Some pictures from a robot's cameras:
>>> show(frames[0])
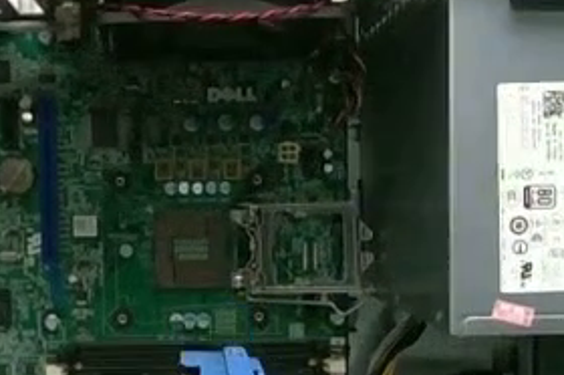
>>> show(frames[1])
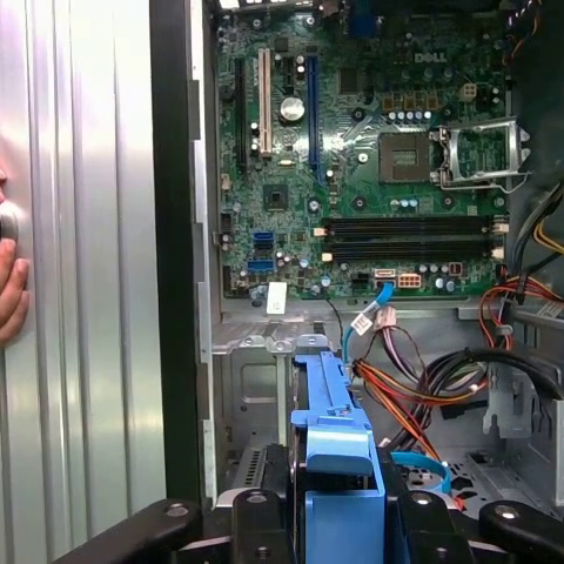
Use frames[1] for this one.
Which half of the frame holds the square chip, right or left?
right
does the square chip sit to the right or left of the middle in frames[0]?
left
